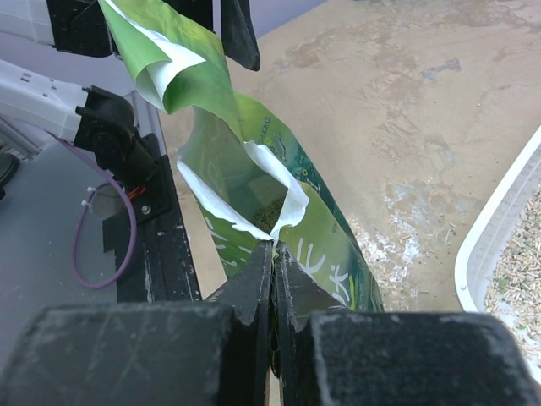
Question: The surface at 510,92 — depth in mm?
Answer: 420

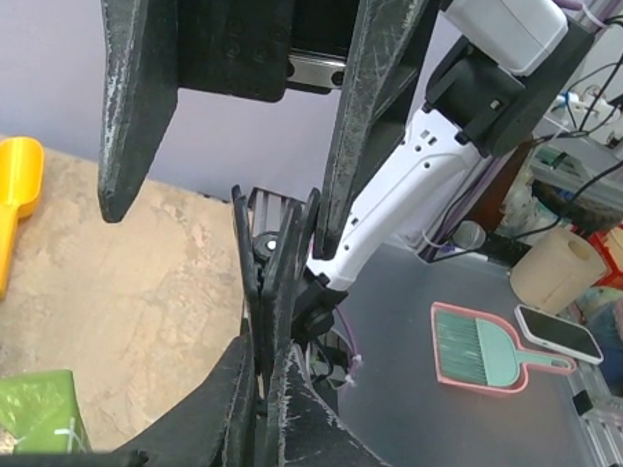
Question: The surface at 233,386 — depth in mm?
Answer: 103

